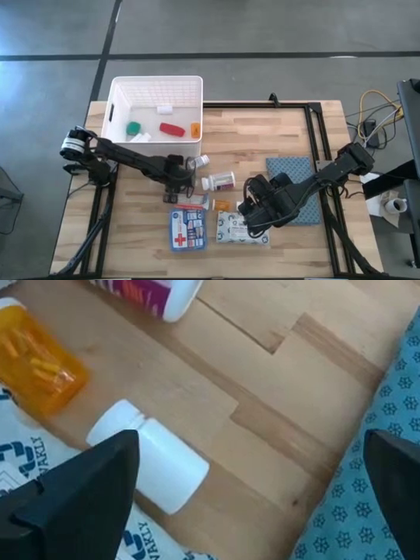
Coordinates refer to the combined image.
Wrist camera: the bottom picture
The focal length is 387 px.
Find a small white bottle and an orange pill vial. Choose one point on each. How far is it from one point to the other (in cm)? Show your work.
Small white bottle: at (148, 456), depth ≈ 22.9 cm
Orange pill vial: at (24, 345), depth ≈ 23.8 cm
Gap across the image ≈ 10.3 cm
Depth gap = 23.8 - 22.9 = 0.9 cm
Distance = sqrt(gap across the image^2 + depth gap^2) = sqrt(10.3^2 + 0.9^2) = 10.3 cm
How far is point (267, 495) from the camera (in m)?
0.27
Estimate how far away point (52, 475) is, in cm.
7.6
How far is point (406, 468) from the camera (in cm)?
8.7
